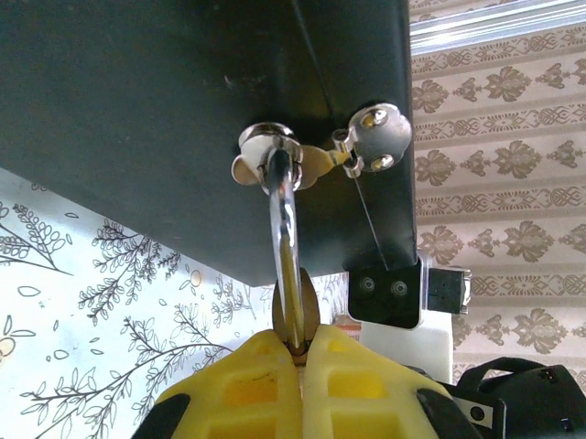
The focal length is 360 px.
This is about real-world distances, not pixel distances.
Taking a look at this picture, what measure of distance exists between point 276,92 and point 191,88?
0.015 m

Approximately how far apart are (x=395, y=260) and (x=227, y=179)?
4.16 inches

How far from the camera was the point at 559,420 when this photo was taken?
0.643 ft

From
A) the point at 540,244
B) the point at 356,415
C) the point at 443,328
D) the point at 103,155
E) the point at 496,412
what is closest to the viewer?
the point at 356,415

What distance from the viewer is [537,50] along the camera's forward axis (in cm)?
62.6

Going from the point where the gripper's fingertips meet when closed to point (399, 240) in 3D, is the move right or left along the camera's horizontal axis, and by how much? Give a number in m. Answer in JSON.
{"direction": "right", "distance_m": 0.039}

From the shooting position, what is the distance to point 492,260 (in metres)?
0.592

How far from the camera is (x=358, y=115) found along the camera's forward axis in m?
0.068

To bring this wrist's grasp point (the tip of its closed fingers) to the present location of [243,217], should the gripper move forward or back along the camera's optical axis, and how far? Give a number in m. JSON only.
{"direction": "forward", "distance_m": 0.023}

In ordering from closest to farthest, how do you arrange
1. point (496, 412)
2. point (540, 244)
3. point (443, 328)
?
point (496, 412), point (443, 328), point (540, 244)

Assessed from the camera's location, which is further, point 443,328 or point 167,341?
point 443,328

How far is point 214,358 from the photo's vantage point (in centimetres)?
19.9

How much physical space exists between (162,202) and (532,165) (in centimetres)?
66.5

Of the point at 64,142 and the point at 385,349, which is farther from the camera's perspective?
the point at 385,349

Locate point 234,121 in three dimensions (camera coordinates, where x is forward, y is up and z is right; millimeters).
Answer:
(71, 20, -12)

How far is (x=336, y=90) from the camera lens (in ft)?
0.205

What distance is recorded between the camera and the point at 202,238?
13.5 cm

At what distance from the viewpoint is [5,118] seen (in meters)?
0.072

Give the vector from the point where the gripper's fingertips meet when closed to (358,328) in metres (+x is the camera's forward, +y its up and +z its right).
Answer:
(0.369, -0.107, 0.079)

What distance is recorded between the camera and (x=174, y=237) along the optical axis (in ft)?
0.447

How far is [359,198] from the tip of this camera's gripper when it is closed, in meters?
0.045

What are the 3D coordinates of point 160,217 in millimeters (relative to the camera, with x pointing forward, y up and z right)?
(118, 1, -45)

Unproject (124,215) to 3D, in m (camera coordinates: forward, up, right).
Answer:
(0.116, 0.002, -0.056)

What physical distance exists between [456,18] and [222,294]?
0.687 meters

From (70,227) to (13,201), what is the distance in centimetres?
2.0

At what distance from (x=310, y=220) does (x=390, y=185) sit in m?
0.032
